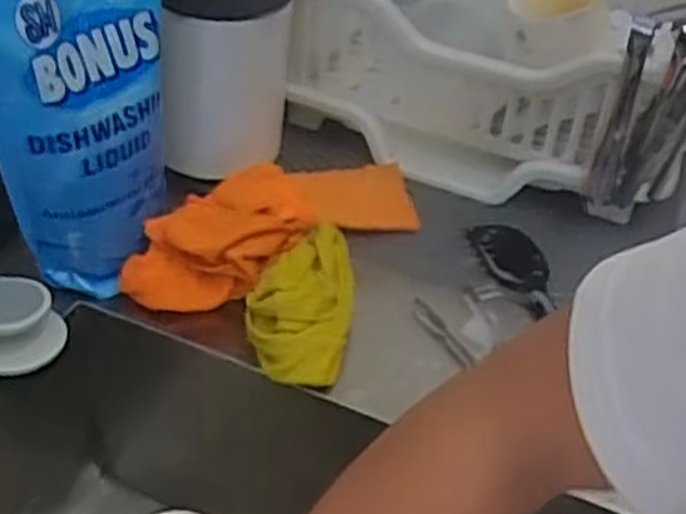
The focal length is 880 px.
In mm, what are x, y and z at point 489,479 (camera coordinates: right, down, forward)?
(59, 90, 356)

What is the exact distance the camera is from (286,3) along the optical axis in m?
0.651

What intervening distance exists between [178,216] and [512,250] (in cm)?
27.7

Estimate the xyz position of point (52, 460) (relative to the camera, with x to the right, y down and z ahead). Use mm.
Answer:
(-239, 168, 739)

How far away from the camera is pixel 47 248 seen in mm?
614

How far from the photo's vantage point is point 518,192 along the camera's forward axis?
0.784m

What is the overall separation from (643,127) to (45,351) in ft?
1.580

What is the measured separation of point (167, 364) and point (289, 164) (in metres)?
0.233

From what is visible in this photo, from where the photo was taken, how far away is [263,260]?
0.646 metres

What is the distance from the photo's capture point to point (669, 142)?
0.694 m

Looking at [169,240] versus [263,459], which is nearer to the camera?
[169,240]

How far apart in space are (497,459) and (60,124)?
335 millimetres

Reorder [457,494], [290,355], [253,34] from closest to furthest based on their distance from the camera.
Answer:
[457,494], [290,355], [253,34]

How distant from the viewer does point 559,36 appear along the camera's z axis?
2.390 feet

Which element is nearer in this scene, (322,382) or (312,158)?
(322,382)

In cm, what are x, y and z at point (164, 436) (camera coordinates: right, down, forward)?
(-14.7, 14.8, 73.6)

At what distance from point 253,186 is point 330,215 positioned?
3.37 inches

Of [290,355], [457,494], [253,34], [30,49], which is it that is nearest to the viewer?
[457,494]

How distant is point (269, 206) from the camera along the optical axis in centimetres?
65.3

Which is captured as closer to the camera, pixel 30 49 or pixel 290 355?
pixel 30 49

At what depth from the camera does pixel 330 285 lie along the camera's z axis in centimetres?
63.1

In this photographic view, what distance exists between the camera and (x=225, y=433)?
28.46 inches

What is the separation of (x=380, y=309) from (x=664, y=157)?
0.266 meters
